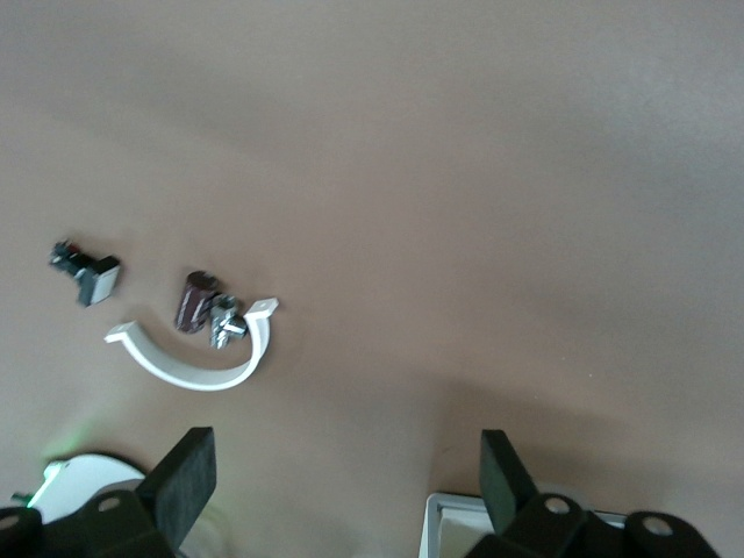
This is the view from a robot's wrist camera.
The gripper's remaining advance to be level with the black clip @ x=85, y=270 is 27.4 centimeters.
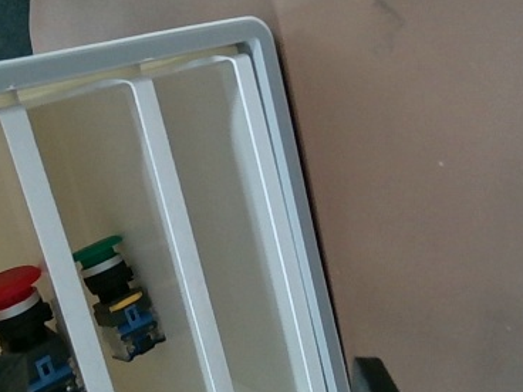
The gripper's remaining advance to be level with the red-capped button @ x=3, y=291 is 12.2 centimeters.
